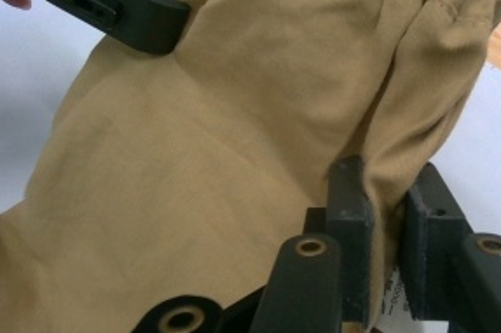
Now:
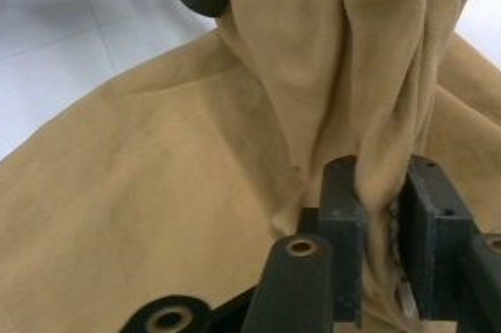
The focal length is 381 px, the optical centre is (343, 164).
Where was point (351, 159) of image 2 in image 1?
moved
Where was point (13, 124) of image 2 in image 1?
out of view
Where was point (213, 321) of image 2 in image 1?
on the gripper
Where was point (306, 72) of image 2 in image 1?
moved
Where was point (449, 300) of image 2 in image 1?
on the gripper
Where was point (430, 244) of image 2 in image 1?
on the gripper
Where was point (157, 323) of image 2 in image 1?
on the gripper
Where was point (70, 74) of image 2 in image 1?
out of view
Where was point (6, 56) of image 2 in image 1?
out of view
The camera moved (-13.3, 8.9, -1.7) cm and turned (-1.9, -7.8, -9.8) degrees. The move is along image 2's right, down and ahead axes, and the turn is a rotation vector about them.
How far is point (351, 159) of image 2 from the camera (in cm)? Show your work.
Same point in image 1: it moved, so can't triangulate
Estimated depth ≈ 10.0 cm
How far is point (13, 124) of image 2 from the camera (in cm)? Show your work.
Same point in image 1: out of view, so can't triangulate
Estimated depth ≈ 18.4 cm
